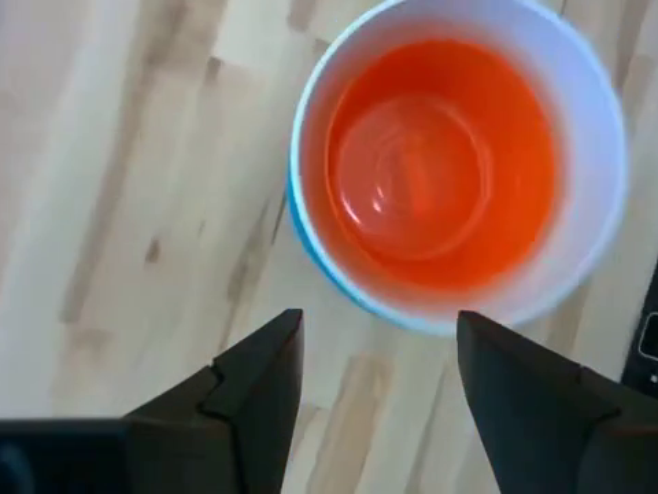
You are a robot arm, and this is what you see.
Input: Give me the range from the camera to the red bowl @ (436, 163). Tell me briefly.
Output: Looks like 251 millimeters.
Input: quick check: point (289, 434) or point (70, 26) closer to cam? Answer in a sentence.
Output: Point (289, 434) is closer to the camera.
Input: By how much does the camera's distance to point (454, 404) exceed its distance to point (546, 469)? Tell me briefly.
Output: Roughly 323 millimeters farther from the camera.
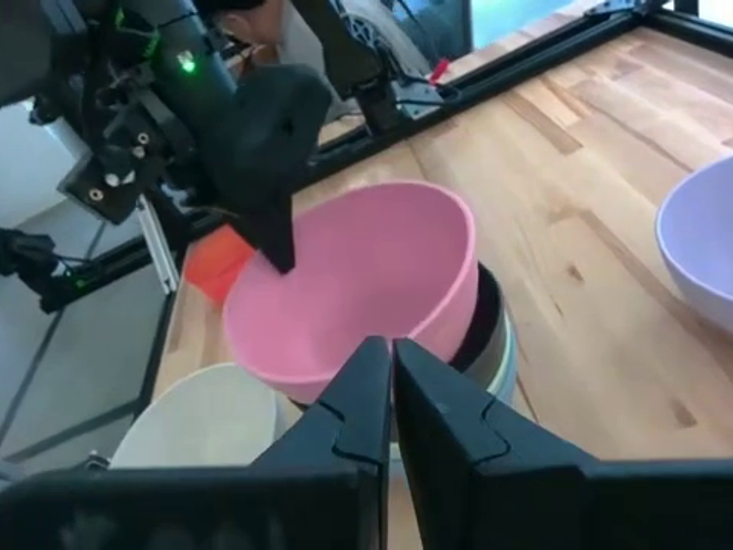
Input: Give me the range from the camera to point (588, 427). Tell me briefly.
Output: Looks like 331 millimeters.
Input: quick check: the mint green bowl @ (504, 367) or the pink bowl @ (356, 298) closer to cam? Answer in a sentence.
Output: The mint green bowl is closer to the camera.
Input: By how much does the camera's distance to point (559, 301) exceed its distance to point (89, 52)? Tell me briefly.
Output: Roughly 186 millimeters farther from the camera.
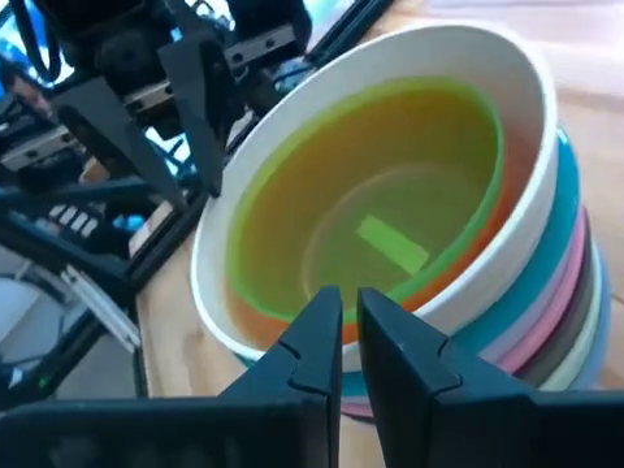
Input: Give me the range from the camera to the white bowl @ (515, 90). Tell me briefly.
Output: Looks like 147 millimeters.
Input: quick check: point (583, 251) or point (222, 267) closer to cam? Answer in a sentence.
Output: Point (583, 251) is closer to the camera.
